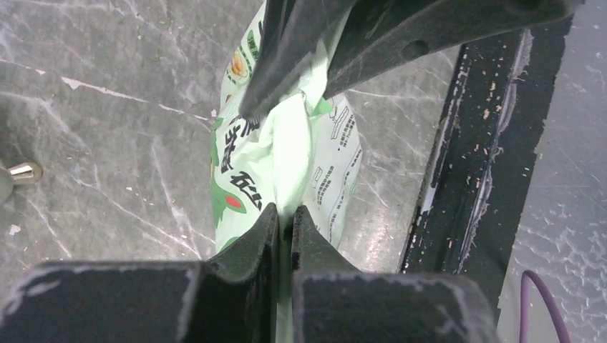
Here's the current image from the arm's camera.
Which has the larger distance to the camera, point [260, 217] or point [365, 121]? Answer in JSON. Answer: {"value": "point [365, 121]"}
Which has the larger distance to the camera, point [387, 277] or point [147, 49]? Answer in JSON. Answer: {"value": "point [147, 49]"}
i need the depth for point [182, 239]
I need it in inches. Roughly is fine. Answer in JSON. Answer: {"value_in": 14}
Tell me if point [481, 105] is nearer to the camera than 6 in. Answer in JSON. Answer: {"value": false}
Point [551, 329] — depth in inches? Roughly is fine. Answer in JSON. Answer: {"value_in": 14}
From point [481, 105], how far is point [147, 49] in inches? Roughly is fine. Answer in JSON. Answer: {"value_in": 16}
